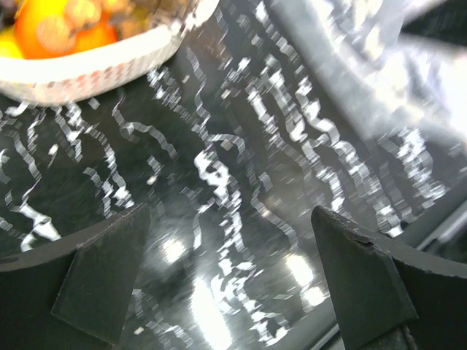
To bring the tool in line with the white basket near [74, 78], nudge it left.
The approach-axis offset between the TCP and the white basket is 9.9 centimeters.
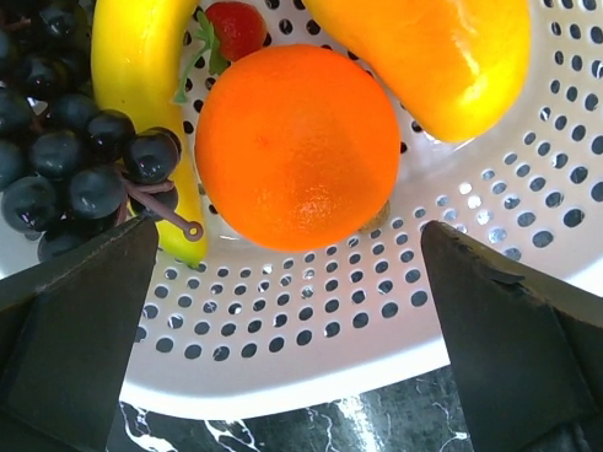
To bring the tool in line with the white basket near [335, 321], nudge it right.
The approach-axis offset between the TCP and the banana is 7.6 centimeters.
